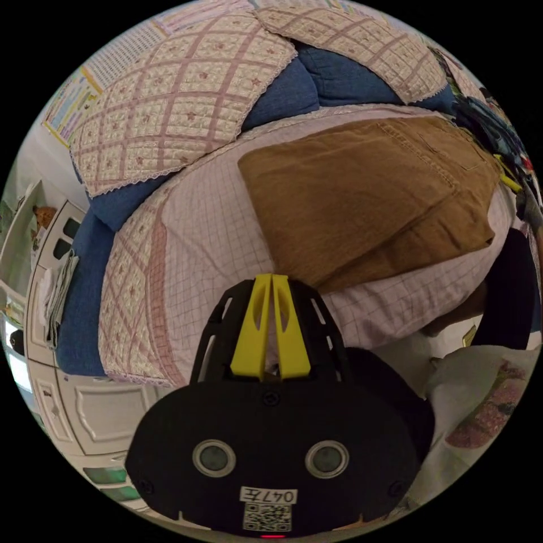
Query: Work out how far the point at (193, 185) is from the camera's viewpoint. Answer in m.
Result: 0.634
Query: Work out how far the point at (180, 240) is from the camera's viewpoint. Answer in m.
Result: 0.522
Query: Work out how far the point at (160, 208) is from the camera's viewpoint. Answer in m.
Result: 0.699
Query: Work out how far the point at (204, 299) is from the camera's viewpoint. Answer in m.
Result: 0.414
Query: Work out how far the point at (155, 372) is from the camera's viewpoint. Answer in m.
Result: 0.444
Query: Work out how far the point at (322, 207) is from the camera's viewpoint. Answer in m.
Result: 0.368
